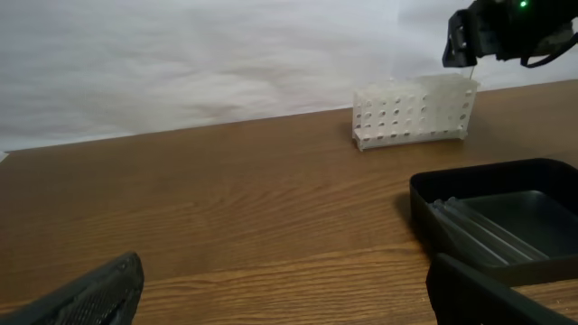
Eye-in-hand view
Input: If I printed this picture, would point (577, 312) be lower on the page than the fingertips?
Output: Yes.
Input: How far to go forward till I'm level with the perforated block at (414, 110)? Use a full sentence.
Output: Along the tool axis, the perforated block at (414, 110) sits beyond the tool tip by 14.8 in.
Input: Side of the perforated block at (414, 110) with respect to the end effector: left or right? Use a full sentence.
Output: To reach the perforated block at (414, 110), the hand has to go right.
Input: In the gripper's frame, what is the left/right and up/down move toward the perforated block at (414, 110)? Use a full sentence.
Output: In the gripper frame, pointing the fingers straight at the perforated block at (414, 110) calls for a shift of 7.6 in right and 2.1 in down.
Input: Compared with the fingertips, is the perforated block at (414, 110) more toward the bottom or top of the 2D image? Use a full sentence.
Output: The perforated block at (414, 110) is nearer the top of the 2D image than the fingertips.
